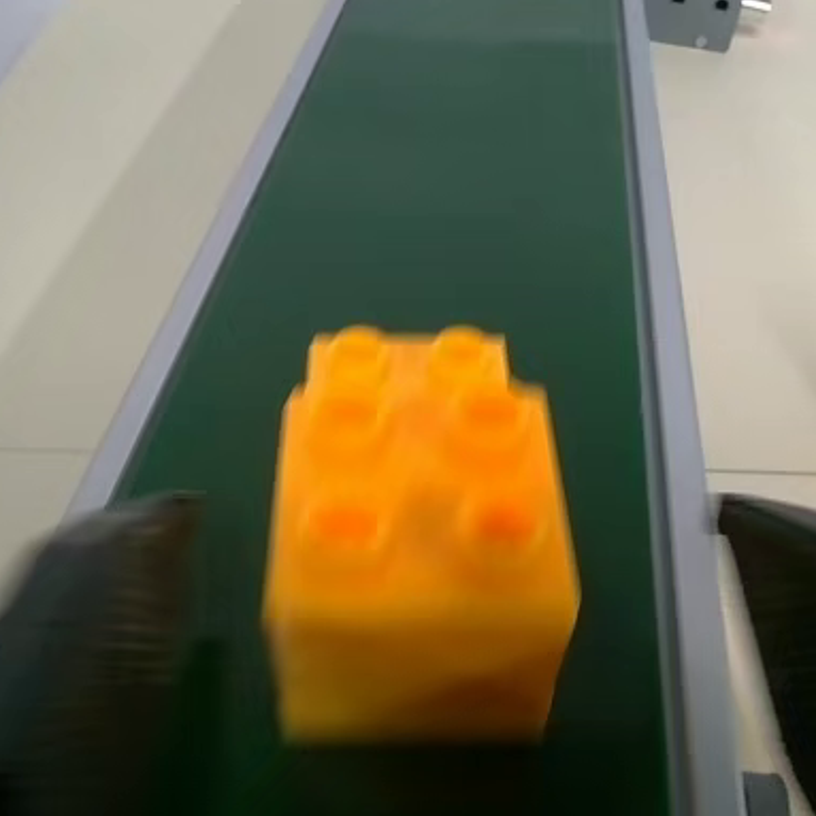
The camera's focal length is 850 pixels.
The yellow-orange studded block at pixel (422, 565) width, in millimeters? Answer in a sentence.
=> In reality, the yellow-orange studded block at pixel (422, 565) is 31 mm wide.
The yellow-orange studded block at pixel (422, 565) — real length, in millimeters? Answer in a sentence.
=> Based on the photo, the length of the yellow-orange studded block at pixel (422, 565) is estimated at 52 mm.
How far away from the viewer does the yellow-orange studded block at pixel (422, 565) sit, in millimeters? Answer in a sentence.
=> The yellow-orange studded block at pixel (422, 565) has a depth from the camera of 83 mm.
